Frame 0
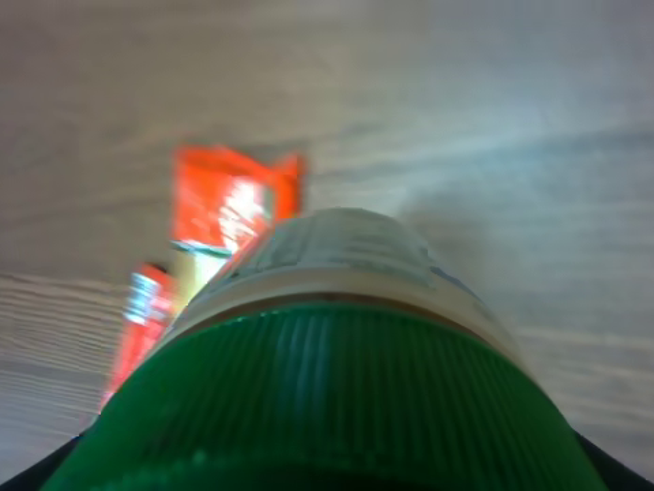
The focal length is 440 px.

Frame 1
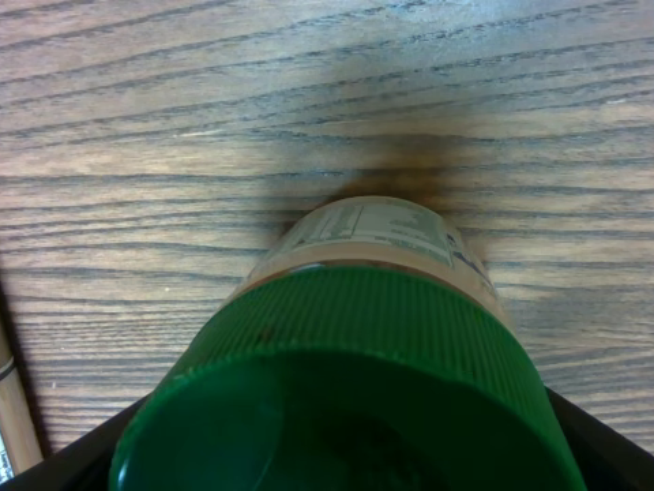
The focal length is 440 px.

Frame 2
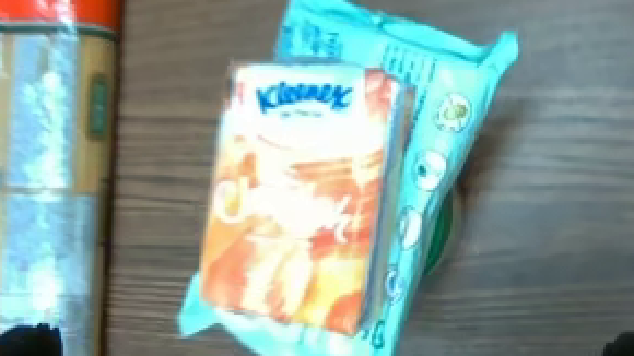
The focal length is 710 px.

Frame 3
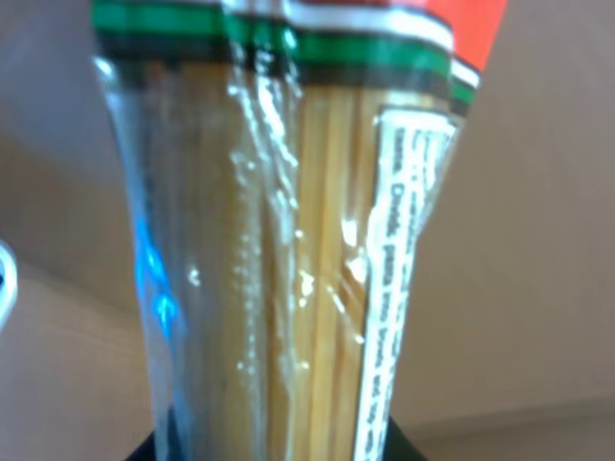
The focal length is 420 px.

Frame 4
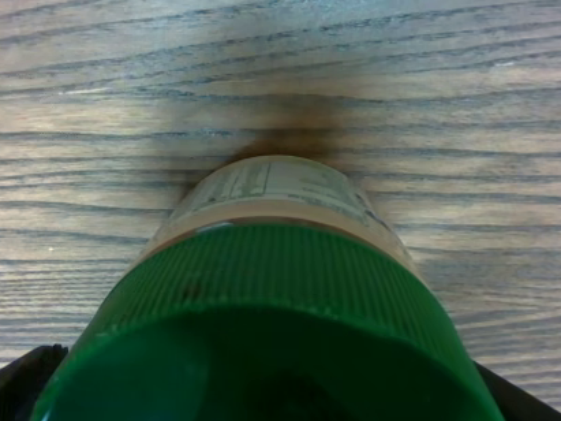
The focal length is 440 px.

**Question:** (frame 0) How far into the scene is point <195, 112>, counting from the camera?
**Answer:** 0.313 m

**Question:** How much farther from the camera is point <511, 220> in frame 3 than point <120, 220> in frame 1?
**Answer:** 0.203 m

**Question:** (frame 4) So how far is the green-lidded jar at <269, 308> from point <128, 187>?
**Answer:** 0.088 m

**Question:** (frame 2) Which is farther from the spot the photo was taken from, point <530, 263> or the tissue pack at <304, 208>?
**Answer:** Point <530, 263>

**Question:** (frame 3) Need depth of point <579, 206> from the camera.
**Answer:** 0.332 m

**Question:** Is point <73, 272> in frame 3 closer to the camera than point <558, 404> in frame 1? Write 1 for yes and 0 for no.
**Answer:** 0

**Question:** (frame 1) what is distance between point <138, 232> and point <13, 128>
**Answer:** 0.047 m

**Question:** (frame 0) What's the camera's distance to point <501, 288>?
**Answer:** 0.261 m

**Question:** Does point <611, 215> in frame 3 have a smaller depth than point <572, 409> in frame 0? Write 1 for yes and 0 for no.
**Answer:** 0

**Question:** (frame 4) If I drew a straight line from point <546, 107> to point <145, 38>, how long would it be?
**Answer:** 0.109 m

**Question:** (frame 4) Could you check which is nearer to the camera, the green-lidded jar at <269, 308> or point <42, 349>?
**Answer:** The green-lidded jar at <269, 308>

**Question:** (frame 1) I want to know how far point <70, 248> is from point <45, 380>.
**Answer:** 0.053 m

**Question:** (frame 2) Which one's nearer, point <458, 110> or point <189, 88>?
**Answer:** Point <458, 110>

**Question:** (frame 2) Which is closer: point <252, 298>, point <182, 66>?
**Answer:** Point <252, 298>

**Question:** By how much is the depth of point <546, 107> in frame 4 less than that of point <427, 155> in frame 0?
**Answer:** 0.148 m

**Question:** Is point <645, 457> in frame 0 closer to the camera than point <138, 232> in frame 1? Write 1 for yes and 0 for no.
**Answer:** 0

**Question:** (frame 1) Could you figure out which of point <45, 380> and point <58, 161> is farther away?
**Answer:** Point <45, 380>

